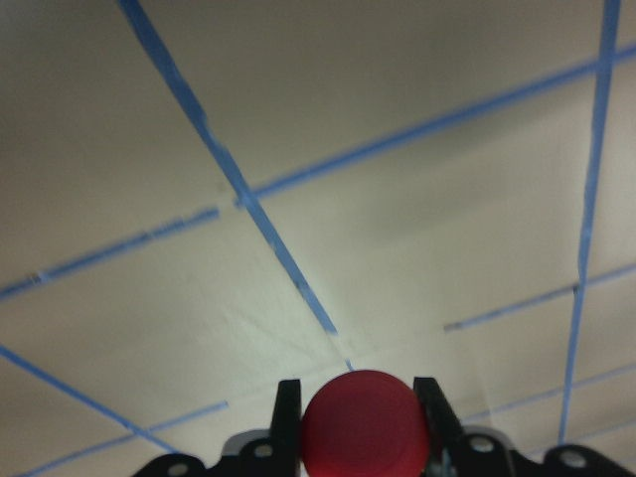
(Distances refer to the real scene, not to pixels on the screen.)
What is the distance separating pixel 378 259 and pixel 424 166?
96 millimetres

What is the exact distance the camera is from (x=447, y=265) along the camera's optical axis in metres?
0.41

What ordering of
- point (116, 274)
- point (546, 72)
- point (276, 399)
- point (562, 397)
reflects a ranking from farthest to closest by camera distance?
1. point (562, 397)
2. point (116, 274)
3. point (546, 72)
4. point (276, 399)

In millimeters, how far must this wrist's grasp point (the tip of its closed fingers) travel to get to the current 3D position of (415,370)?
372

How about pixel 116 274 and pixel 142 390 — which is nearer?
pixel 116 274

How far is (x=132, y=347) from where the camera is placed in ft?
1.35

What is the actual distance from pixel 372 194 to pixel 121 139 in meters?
0.17

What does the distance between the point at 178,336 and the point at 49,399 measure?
0.16 m

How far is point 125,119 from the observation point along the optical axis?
0.867 feet

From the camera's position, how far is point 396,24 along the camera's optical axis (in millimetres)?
252

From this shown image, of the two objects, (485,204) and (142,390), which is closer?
(485,204)

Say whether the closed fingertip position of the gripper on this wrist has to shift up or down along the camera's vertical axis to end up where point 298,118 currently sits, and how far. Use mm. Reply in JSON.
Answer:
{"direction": "up", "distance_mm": 132}

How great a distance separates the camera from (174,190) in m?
0.30

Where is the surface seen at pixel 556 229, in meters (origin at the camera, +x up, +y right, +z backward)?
(0.007, 0.201, -0.396)

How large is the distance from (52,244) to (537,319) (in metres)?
0.46

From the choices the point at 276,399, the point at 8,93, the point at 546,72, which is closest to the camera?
the point at 276,399

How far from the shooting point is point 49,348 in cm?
39.6

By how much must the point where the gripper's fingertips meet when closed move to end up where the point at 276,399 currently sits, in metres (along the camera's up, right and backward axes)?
(0.009, -0.026, 0.019)

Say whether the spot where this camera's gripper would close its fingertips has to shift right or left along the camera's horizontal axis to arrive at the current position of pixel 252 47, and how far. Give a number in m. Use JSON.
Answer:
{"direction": "left", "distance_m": 0.049}

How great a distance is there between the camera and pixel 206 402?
49.0 cm

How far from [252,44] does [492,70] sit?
14.5 centimetres

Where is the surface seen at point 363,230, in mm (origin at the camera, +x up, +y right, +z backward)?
(6, 32, -358)

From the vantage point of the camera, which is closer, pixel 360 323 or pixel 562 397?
pixel 360 323

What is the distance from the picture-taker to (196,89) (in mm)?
258

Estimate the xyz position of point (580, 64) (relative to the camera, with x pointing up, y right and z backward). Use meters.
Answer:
(0.108, 0.160, -0.284)

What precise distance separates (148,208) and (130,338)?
0.500 feet

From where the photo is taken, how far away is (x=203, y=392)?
475 mm
